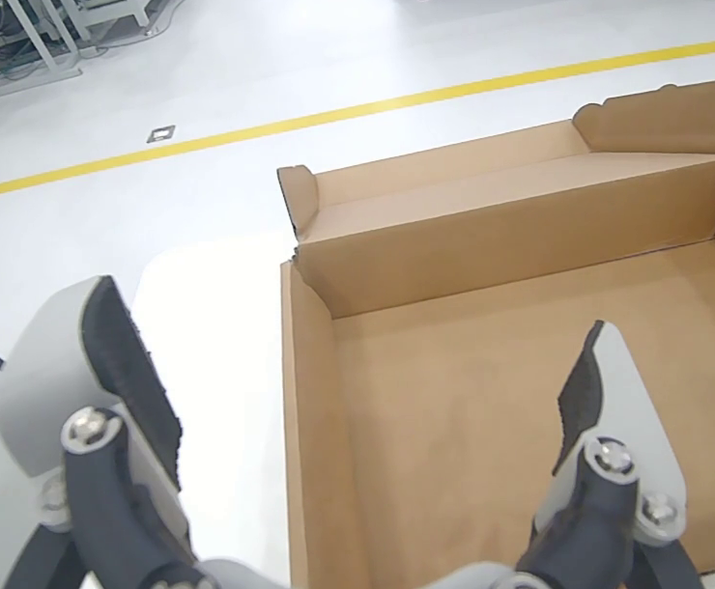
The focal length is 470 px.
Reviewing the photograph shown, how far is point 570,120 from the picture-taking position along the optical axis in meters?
0.536

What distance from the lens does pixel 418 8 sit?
2.691m

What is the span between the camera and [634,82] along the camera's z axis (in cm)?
182.7

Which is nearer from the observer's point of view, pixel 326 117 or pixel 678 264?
pixel 678 264

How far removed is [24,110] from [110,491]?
3.567 metres

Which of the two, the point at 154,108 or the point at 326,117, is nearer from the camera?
the point at 326,117

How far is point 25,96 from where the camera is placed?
293.4 centimetres

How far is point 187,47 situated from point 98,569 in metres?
3.451

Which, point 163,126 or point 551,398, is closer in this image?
point 551,398

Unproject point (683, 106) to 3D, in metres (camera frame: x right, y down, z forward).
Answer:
(0.254, -0.147, 0.354)

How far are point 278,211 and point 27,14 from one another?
2928 mm

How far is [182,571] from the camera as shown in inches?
2.45

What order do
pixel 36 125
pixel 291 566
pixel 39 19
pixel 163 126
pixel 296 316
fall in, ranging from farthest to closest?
pixel 39 19, pixel 36 125, pixel 163 126, pixel 296 316, pixel 291 566

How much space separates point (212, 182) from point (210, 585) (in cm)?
195.3

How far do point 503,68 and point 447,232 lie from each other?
208.8 centimetres

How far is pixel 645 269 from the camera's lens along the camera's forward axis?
1.088ft

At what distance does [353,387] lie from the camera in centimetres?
30.9

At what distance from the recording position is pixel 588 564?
6.4 cm

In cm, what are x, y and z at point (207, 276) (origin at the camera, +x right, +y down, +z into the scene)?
(-13.6, -1.6, 41.7)

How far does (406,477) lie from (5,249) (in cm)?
213.1

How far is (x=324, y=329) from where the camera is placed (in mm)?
320

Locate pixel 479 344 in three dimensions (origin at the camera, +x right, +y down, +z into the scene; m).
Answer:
(0.083, 0.034, 0.315)

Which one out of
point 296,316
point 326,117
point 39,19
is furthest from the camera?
point 39,19
